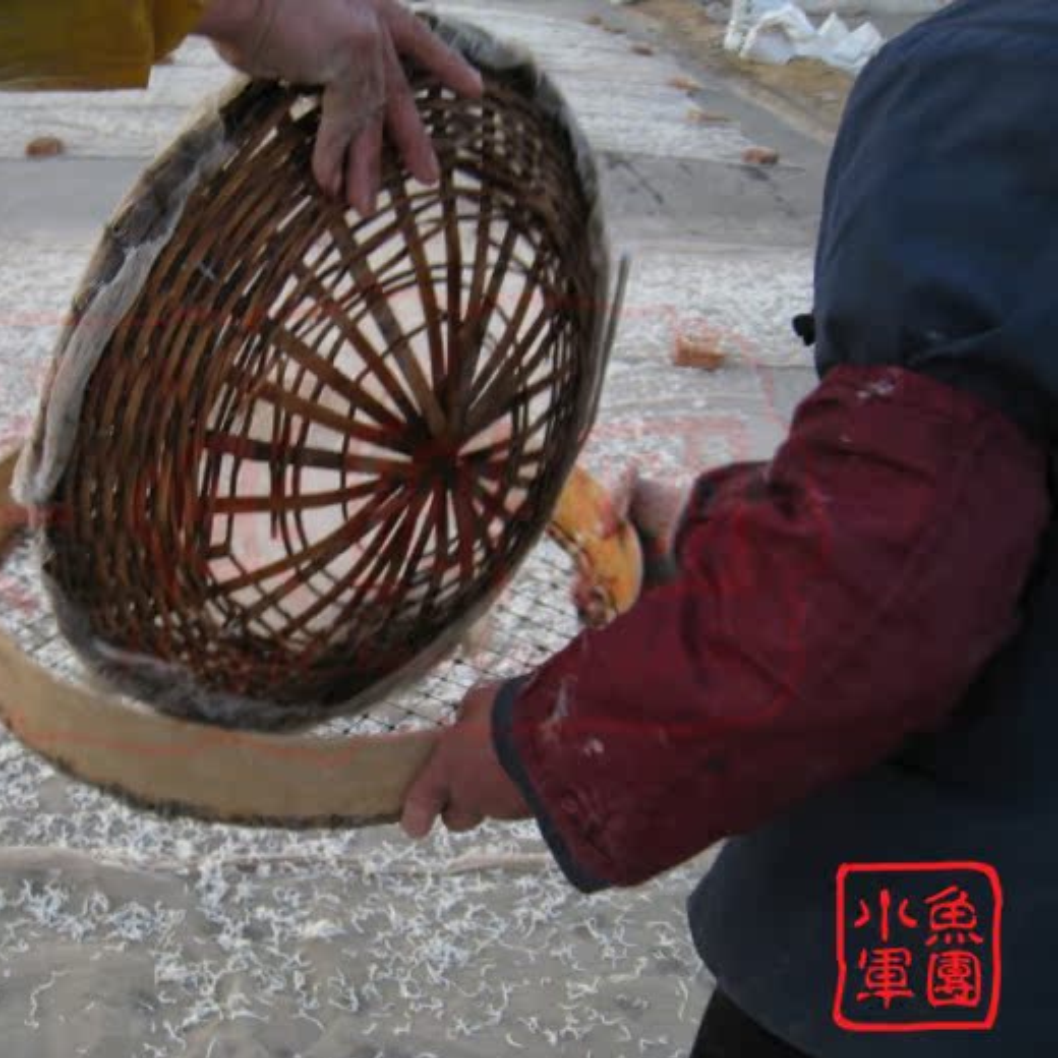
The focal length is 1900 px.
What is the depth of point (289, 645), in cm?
123.2
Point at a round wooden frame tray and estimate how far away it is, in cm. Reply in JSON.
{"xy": [200, 745], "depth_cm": 115.1}
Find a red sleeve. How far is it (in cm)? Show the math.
Position in the image: (784, 627)
Endpoints: (548, 839), (1016, 428)
Size in the image = √((1016 - 548)² + (839 - 428)²) = 623 px
Physical size ≈ 29.8 cm
Distance from the camera = focal length · physical size / size in the image = 1900 · 29.8 / 623 = 90.9 cm
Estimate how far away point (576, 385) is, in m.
1.370
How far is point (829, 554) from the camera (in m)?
0.892
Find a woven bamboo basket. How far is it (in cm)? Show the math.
Position in the image: (316, 412)
Endpoints: (72, 759), (542, 76)
Size in the image = √((542 - 72)² + (759 - 76)²) = 829 px
Physical size ≈ 52.3 cm
Distance from the camera = focal length · physical size / size in the image = 1900 · 52.3 / 829 = 119.9 cm
